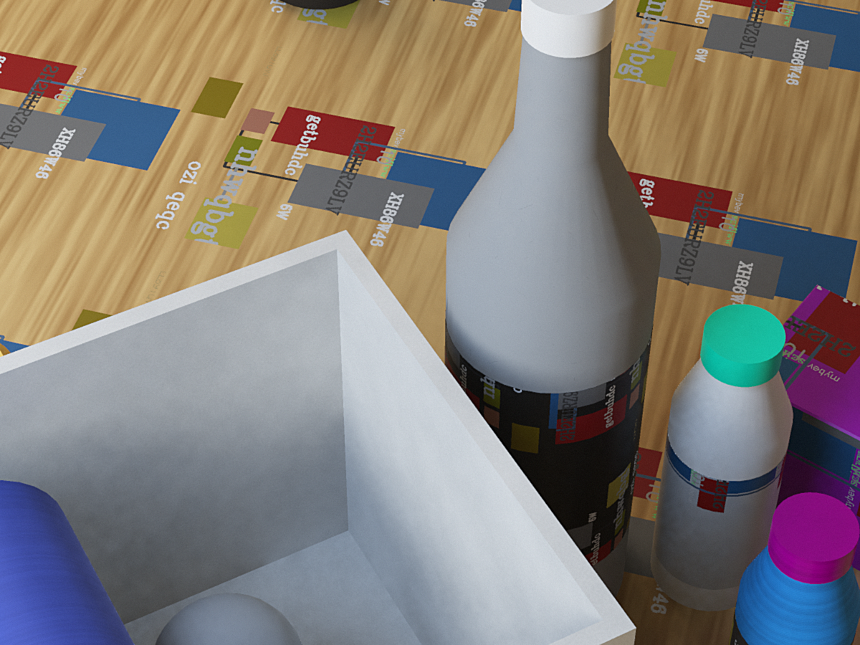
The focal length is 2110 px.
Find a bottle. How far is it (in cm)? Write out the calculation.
Pixel: (722, 460)
Endpoints: (665, 449), (783, 465)
Size in pixels = √((783 - 665)² + (465 - 449)²) = 119 px
Physical size ≈ 4.6 cm
Depth = focal length × physical size / size in pixels = 2110 × 4.6 / 119 = 81.6 cm
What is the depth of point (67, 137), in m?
1.064
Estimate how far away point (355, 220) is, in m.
1.024
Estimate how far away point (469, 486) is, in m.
0.729
